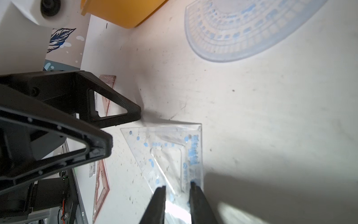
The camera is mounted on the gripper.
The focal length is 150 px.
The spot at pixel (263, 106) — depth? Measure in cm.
7.8 centimeters
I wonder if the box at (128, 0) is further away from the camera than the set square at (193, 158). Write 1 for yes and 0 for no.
1
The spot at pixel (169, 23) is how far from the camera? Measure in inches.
5.9 inches
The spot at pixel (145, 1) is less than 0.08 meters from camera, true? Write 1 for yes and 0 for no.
0
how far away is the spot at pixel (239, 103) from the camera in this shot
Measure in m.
0.087 meters
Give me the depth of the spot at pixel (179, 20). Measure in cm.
13.9 centimeters
